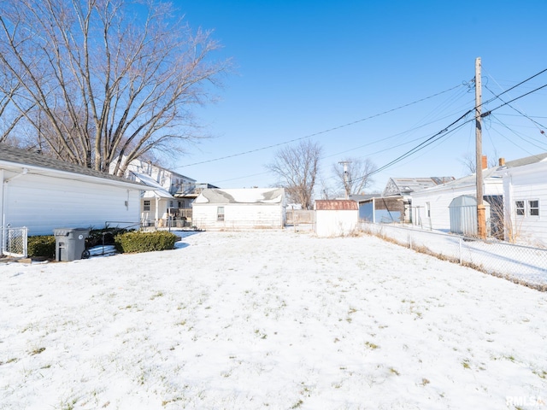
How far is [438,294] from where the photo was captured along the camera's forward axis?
17.1 ft

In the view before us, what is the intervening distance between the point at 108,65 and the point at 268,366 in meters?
24.1

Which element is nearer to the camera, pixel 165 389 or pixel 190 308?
pixel 165 389

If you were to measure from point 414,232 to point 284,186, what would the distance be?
34.1 metres

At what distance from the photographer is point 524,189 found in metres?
11.8

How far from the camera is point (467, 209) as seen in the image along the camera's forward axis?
14047 millimetres

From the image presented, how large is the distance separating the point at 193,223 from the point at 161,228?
2.90 metres

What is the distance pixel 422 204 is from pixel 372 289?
20.2 m

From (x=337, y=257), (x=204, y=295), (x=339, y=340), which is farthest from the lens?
(x=337, y=257)

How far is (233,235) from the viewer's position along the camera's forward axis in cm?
1891

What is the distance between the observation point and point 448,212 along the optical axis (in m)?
18.5

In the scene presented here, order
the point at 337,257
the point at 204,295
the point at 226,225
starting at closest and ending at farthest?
the point at 204,295
the point at 337,257
the point at 226,225

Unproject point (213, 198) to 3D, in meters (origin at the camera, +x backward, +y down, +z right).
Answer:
(-26.25, -0.63, -5.96)

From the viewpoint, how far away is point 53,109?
2252cm

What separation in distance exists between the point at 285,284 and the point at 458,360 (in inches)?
142

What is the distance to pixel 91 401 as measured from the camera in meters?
2.31

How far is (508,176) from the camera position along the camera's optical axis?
1240cm

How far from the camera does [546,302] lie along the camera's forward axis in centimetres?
471

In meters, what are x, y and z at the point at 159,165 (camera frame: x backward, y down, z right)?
(-31.42, -4.70, -13.50)

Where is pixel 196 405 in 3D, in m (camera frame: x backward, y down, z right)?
(-2.26, 1.71, -0.66)

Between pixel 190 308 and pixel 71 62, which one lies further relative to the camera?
pixel 71 62

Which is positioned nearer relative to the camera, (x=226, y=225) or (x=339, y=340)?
(x=339, y=340)

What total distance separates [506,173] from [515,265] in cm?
681
